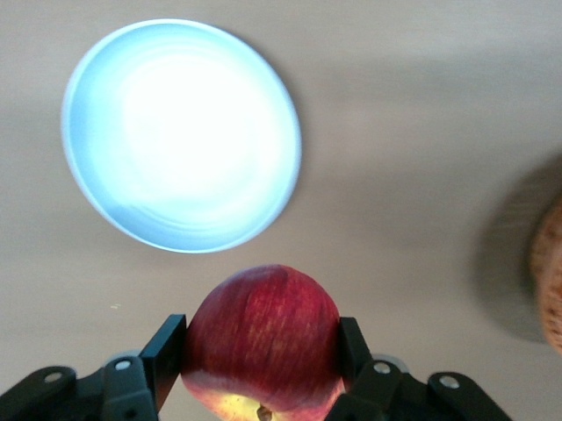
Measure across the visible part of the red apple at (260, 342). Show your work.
Actual size: about 6.1 cm
Edges: (185, 342), (337, 342)
Size in the image = 337 - 185 = 152 px
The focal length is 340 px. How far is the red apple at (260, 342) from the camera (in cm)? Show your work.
Depth = focal length * actual size / size in the image = 340 * 6.1 / 152 = 13.6 cm
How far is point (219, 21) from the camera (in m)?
0.275
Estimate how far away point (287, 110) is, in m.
0.279
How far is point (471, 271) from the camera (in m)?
0.366
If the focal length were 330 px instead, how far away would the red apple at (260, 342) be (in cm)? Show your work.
Depth = focal length * actual size / size in the image = 330 * 6.1 / 152 = 13.2 cm
